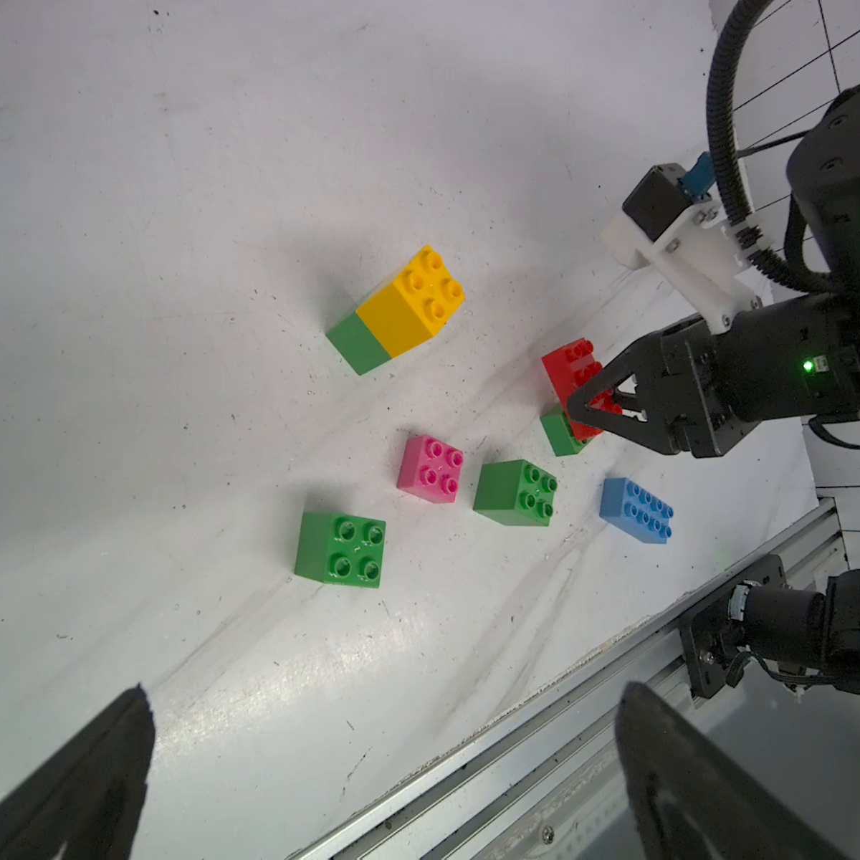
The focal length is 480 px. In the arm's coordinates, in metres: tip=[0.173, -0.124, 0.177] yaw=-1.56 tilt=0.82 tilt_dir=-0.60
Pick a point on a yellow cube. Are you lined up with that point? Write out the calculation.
Yellow cube: at (415, 302)
Where the gripper would land if lowered vertically: (188, 598)
Offset right in the image ≈ 0.079 m
Offset up in the image ≈ 0.128 m
Image right, in the arm's axes = (cos(yaw), sin(yaw)) = (cos(-1.56), sin(-1.56)) = (0.011, -1.000)
Image up, in the arm's axes = (-sin(yaw), cos(yaw)) = (1.000, 0.011)
Move = offset right * image right + offset up * image up = 0.079 * (0.011, -1.000) + 0.128 * (1.000, 0.011) = (0.129, -0.078) m
New position = tip + move = (0.173, -0.124) + (0.129, -0.078) = (0.302, -0.202) m
Length of the move = sqrt(0.129^2 + (-0.078)^2) = 0.151 m
Lined up (within 0.02 m)? 0.151 >= 0.02, so no
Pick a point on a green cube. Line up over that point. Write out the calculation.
Green cube: at (338, 539)
Where the gripper would land if lowered vertically: (188, 598)
Offset right in the image ≈ 0.059 m
Offset up in the image ≈ 0.025 m
Image right, in the arm's axes = (cos(yaw), sin(yaw)) = (cos(-1.56), sin(-1.56)) = (0.011, -1.000)
Image up, in the arm's axes = (-sin(yaw), cos(yaw)) = (1.000, 0.011)
Move = offset right * image right + offset up * image up = 0.059 * (0.011, -1.000) + 0.025 * (1.000, 0.011) = (0.026, -0.059) m
New position = tip + move = (0.173, -0.124) + (0.026, -0.059) = (0.199, -0.183) m
Length of the move = sqrt(0.026^2 + (-0.059)^2) = 0.064 m
Lined up before moving (within 0.02 m)? 0.064 >= 0.02, so no
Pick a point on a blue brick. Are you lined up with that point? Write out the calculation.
Blue brick: at (630, 506)
Where the gripper would land if lowered vertically: (188, 598)
Offset right in the image ≈ 0.322 m
Offset up in the image ≈ 0.044 m
Image right, in the arm's axes = (cos(yaw), sin(yaw)) = (cos(-1.56), sin(-1.56)) = (0.011, -1.000)
Image up, in the arm's axes = (-sin(yaw), cos(yaw)) = (1.000, 0.011)
Move = offset right * image right + offset up * image up = 0.322 * (0.011, -1.000) + 0.044 * (1.000, 0.011) = (0.048, -0.322) m
New position = tip + move = (0.173, -0.124) + (0.048, -0.322) = (0.221, -0.446) m
Length of the move = sqrt(0.048^2 + (-0.322)^2) = 0.326 m
Lined up (within 0.02 m)? 0.326 >= 0.02, so no
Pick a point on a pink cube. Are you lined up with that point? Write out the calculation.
Pink cube: at (429, 476)
Where the gripper would land if lowered vertically: (188, 598)
Offset right in the image ≈ 0.131 m
Offset up in the image ≈ 0.059 m
Image right, in the arm's axes = (cos(yaw), sin(yaw)) = (cos(-1.56), sin(-1.56)) = (0.011, -1.000)
Image up, in the arm's axes = (-sin(yaw), cos(yaw)) = (1.000, 0.011)
Move = offset right * image right + offset up * image up = 0.131 * (0.011, -1.000) + 0.059 * (1.000, 0.011) = (0.060, -0.130) m
New position = tip + move = (0.173, -0.124) + (0.060, -0.130) = (0.233, -0.254) m
Length of the move = sqrt(0.060^2 + (-0.130)^2) = 0.143 m
Lined up (within 0.02 m)? 0.143 >= 0.02, so no
